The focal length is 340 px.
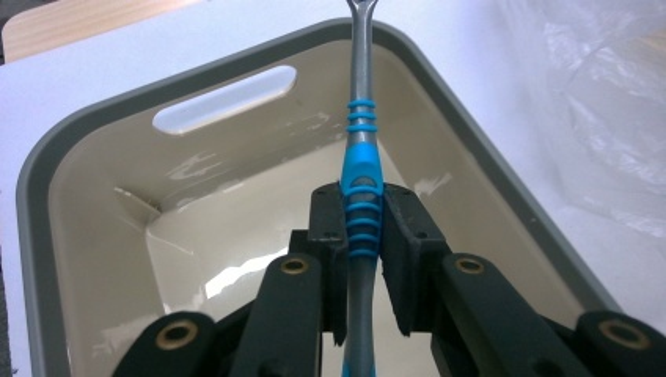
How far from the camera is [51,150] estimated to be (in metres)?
0.15

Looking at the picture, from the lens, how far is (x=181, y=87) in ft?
0.55

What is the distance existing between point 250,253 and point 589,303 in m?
0.17

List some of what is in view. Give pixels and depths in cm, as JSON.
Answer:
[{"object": "grey-rimmed beige bin", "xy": [96, 132], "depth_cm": 16.5}, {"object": "blue-grey toothbrush", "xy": [362, 167], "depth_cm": 10.2}]

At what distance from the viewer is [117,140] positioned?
174mm

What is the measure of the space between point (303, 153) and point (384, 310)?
0.12m

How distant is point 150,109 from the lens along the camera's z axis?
0.17 m

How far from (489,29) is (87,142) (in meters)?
0.31

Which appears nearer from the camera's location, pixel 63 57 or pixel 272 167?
pixel 272 167

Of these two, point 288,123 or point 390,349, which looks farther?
point 288,123

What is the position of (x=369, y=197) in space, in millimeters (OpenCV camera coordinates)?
(11, 3, 101)

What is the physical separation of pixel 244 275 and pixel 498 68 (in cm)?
25.0

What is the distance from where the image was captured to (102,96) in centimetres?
27.1

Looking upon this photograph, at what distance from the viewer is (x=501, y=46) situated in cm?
28.1

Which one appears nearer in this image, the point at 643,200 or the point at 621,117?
the point at 643,200

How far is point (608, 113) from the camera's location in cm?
25.1

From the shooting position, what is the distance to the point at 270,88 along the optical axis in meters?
0.27

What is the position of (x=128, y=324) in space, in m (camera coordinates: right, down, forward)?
(-0.101, 0.068, 0.168)
